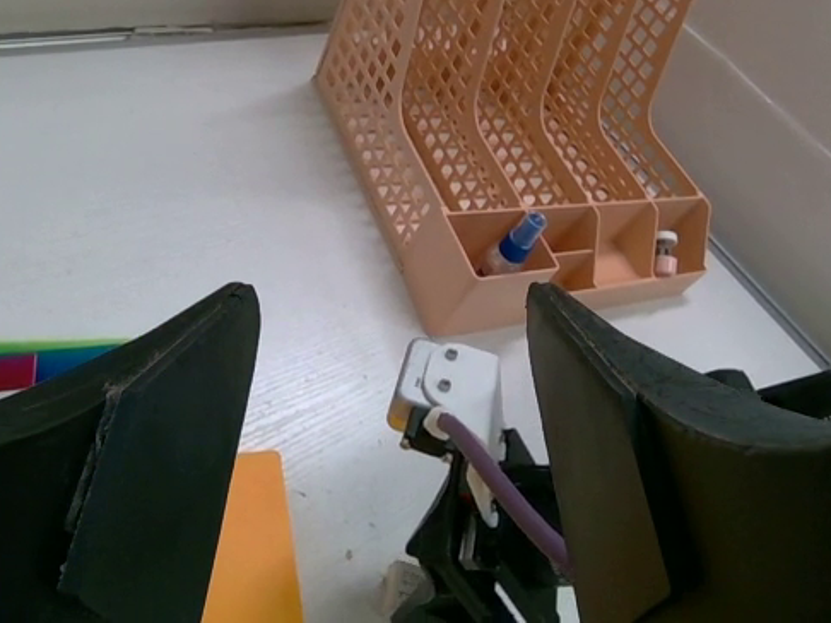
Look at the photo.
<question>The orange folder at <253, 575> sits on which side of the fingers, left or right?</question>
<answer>left</answer>
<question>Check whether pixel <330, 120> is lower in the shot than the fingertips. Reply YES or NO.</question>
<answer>NO</answer>
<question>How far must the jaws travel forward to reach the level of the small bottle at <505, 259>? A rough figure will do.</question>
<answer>22 centimetres</answer>
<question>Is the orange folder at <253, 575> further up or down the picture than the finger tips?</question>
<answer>down</answer>
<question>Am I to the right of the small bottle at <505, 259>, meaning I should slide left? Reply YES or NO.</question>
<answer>NO</answer>
